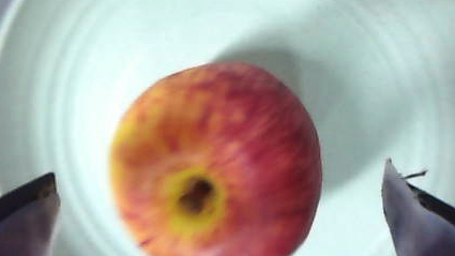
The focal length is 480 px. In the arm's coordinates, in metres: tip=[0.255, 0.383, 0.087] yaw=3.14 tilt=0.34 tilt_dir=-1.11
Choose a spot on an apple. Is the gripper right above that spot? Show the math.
Apple: pixel (213, 185)
Where the gripper would land: (224, 187)
Gap right in the image ≈ -0.004 m
Gap up in the image ≈ 0.000 m
Image right, in the arm's axes = (cos(yaw), sin(yaw)) = (cos(3.14), sin(3.14)) = (-1.000, 0.002)
Image up, in the arm's axes = (-sin(yaw), cos(yaw)) = (-0.002, -1.000)
Move = gap right × image right + gap up × image up = -0.004 × (-1.000, 0.002) + 0.000 × (-0.002, -1.000) = (0.004, 0.000) m
Target = tip + move = (0.255, 0.383) + (0.004, 0.000) = (0.259, 0.383) m
Length of the move = √(0.004² + 0.000²) = 0.004 m
Lined up (within 0.02 m)? 0.004 < 0.02, so yes
